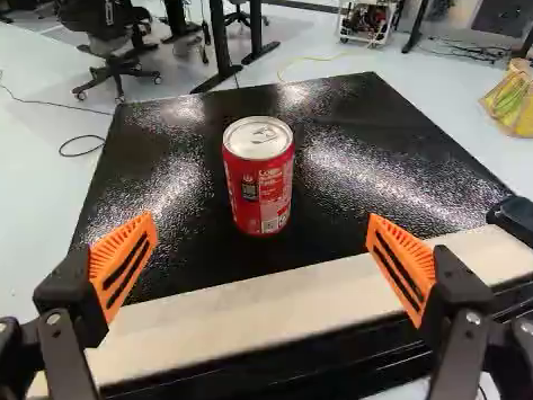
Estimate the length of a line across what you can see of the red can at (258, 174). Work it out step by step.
Real span ~ 11.1 cm
Edges: (258, 116), (258, 234)
Apparent span = 234 - 116 = 118 px
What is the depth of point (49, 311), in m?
0.102
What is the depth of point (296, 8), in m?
3.797
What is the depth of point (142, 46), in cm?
267.1
